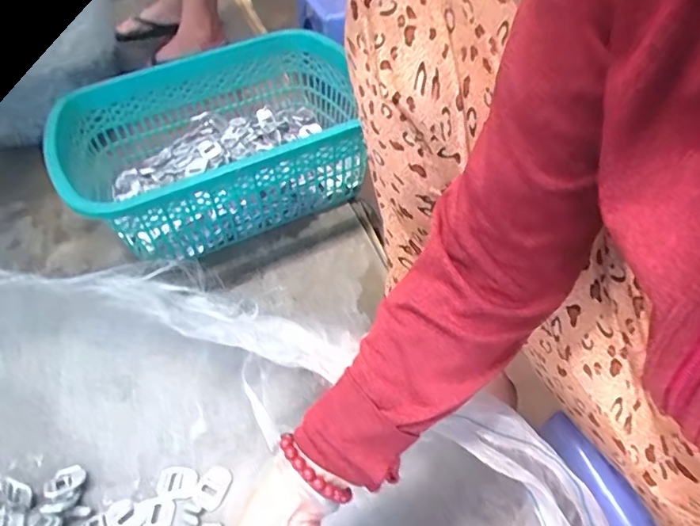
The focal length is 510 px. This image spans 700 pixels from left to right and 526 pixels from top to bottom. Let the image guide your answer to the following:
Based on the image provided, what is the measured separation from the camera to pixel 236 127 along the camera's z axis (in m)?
0.869

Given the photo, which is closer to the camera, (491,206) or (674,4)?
(674,4)

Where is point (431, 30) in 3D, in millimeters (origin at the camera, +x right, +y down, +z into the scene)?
(58, -164, 361)

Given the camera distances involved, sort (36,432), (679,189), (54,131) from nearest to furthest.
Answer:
(679,189) → (36,432) → (54,131)

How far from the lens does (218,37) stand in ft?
4.480

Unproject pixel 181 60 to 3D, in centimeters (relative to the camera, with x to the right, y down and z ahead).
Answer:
(-27.0, -32.5, 81.9)

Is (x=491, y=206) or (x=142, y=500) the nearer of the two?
(x=491, y=206)

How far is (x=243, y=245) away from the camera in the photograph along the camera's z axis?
0.758 metres

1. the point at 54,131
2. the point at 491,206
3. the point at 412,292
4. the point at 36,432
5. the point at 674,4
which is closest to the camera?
the point at 674,4

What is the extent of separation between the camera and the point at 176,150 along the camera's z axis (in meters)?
0.809

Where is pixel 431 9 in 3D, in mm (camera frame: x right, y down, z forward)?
(57, -179, 360)

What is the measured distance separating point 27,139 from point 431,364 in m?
0.905

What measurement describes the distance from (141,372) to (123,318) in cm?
6.9

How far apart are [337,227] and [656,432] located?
0.522 metres

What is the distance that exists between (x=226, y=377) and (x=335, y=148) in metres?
0.333

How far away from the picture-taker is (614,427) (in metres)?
0.375

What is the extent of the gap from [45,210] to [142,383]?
42.2 cm

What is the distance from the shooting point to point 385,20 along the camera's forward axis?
370mm

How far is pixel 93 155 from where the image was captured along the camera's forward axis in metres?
0.800

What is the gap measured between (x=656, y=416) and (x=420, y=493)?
23.9 cm

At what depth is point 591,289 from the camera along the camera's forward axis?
0.368 meters

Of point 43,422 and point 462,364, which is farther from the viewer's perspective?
point 43,422

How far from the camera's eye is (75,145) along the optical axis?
0.765 meters
